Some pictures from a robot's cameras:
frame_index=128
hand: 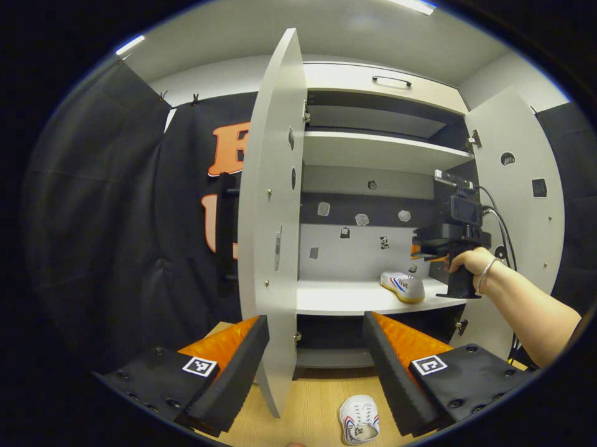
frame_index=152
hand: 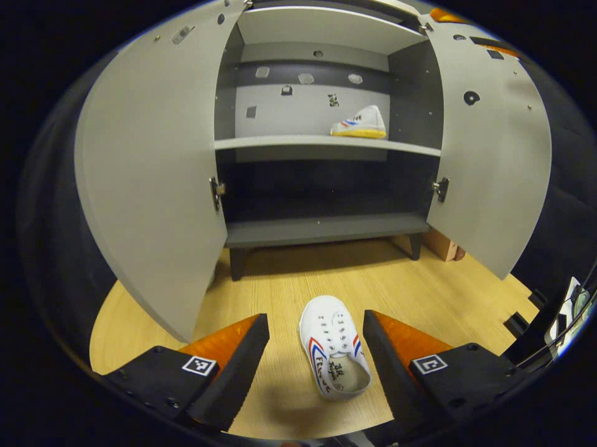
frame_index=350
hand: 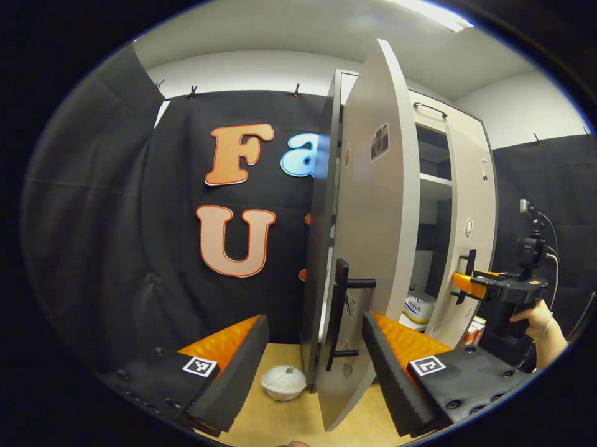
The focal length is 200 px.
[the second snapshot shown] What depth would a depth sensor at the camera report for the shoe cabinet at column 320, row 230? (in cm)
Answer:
38.6
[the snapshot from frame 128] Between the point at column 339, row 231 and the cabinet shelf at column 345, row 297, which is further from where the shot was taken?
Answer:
point at column 339, row 231
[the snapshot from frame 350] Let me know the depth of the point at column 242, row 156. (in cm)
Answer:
75.6
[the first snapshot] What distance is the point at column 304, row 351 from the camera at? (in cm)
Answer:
45.7
